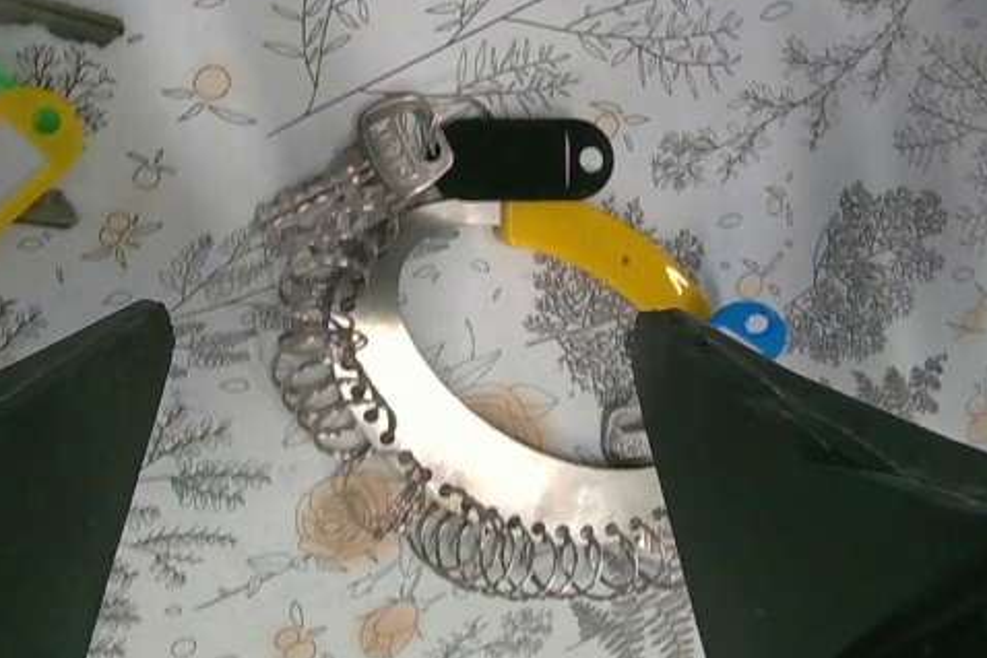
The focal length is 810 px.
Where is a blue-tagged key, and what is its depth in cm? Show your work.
Pixel: (754, 324)
Endpoints: (724, 307), (784, 342)
Size in pixels = sqrt((784 - 724)^2 + (342 - 307)^2) = 69 px
Real size: about 2.1 cm
Depth = focal length * real size / size in pixels = 810 * 2.1 / 69 = 24.7 cm
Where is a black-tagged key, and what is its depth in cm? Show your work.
Pixel: (506, 159)
Endpoints: (455, 159), (612, 159)
Size in pixels = 612 - 455 = 157 px
Real size: about 4.4 cm
Depth = focal length * real size / size in pixels = 810 * 4.4 / 157 = 22.7 cm
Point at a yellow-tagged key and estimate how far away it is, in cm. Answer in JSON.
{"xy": [3, 159], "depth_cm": 17.7}
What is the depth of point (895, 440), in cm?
8.4
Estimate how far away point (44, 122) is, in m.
0.180
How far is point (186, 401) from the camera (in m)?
0.204
